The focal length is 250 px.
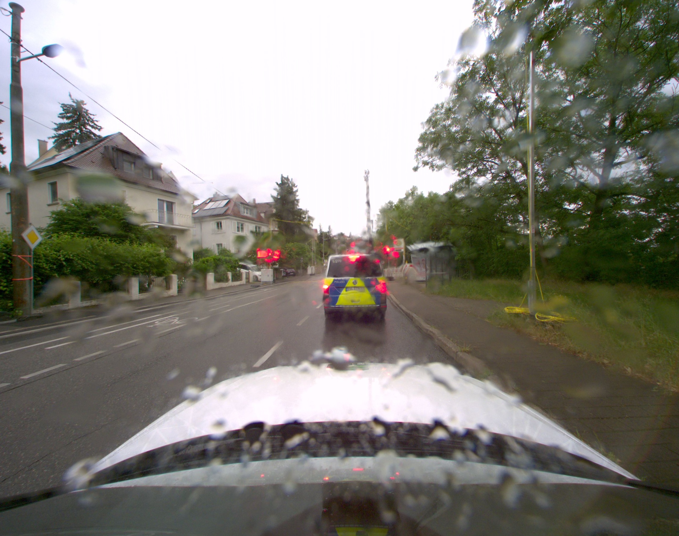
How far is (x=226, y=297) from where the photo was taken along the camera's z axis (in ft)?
45.1

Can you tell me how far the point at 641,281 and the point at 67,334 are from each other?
758 inches

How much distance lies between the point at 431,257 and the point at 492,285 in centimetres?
650

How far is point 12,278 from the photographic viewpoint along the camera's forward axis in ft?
25.4

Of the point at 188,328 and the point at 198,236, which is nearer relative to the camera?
the point at 188,328

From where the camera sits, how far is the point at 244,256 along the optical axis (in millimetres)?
29365

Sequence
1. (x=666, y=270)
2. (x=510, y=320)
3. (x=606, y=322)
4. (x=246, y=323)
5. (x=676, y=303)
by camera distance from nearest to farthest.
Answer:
(x=606, y=322) → (x=510, y=320) → (x=246, y=323) → (x=676, y=303) → (x=666, y=270)

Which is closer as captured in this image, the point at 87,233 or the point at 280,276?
the point at 87,233

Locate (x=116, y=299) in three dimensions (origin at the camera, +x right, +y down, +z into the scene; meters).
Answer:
(-9.82, 1.39, 10.97)

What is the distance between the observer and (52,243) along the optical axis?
9039 millimetres

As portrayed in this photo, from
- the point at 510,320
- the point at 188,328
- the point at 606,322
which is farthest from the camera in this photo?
the point at 188,328

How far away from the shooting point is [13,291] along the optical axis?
7.79 metres

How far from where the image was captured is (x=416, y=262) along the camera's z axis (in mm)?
19017

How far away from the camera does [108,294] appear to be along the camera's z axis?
36.0 feet

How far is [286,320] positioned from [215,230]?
3267 centimetres

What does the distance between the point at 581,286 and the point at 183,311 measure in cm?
1557

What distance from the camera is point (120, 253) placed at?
11.0 m

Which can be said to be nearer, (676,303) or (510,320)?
(510,320)

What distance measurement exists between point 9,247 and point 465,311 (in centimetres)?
1401

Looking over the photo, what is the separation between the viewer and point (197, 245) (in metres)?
33.4

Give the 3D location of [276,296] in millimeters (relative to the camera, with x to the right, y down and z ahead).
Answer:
(-3625, 1580, 13639)

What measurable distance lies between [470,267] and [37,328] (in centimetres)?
2200

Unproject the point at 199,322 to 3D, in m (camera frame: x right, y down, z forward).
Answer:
(-4.16, 1.58, 7.30)
